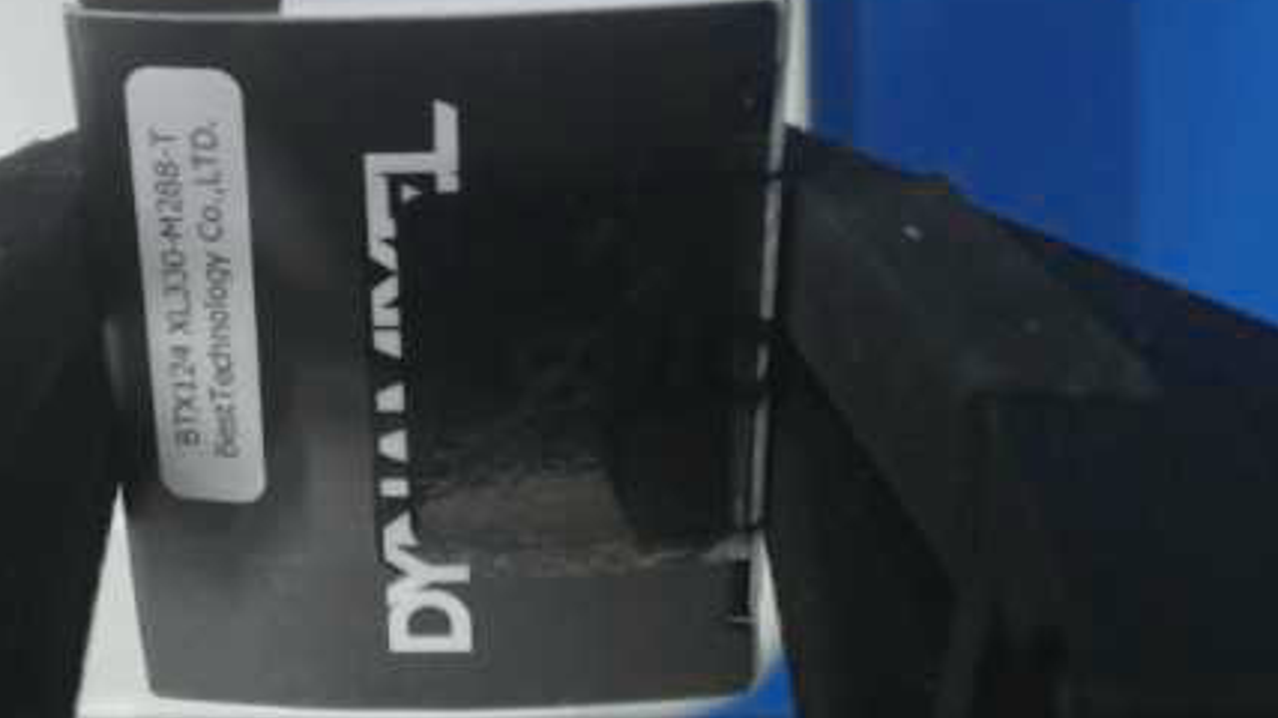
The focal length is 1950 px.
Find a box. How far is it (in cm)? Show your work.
Position in the image: (429, 55)
Opposite edges: (100, 261), (773, 242)
Apparent span = √((773 − 100)² + (261 − 242)²) = 673 px
True span ≈ 4.5 cm
Distance = focal length × true span ÷ apparent span = 1950 × 4.5 ÷ 673 = 13.0 cm
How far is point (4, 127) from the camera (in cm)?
33.2
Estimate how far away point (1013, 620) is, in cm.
8.9
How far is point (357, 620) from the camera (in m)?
0.143
